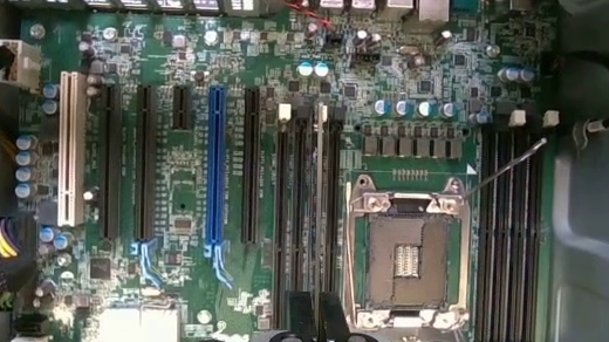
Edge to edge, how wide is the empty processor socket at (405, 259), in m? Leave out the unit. 0.048
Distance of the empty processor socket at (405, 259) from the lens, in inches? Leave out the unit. 10.9
